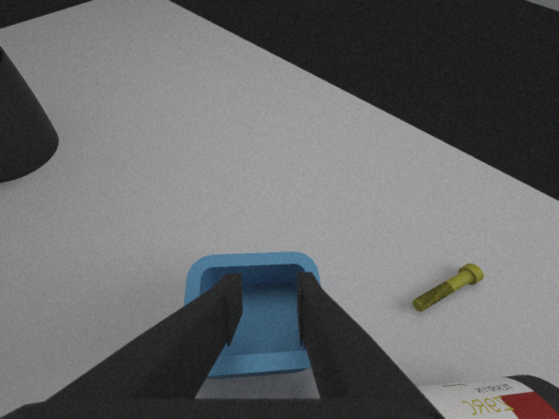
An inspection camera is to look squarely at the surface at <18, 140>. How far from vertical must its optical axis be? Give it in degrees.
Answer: 85
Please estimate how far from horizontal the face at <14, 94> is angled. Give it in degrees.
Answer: 88
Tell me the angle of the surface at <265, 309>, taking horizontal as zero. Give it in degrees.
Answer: 0
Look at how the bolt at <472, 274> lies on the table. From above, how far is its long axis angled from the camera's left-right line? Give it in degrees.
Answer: 27
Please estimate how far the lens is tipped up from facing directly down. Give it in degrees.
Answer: 33
